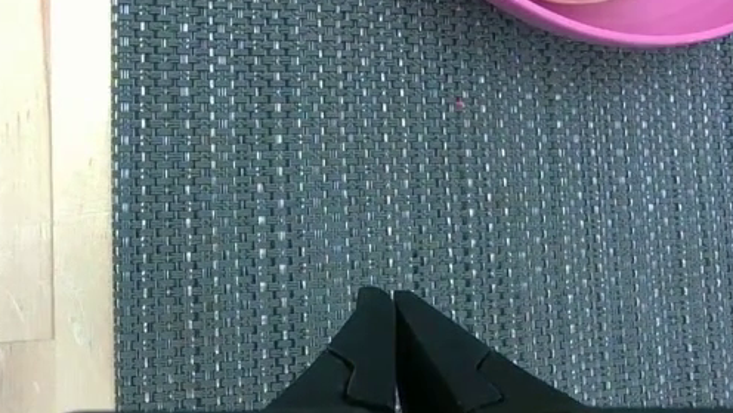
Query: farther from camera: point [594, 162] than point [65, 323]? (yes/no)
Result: Yes
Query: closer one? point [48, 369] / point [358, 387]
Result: Point [358, 387]
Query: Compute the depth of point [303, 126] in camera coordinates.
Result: 160 millimeters
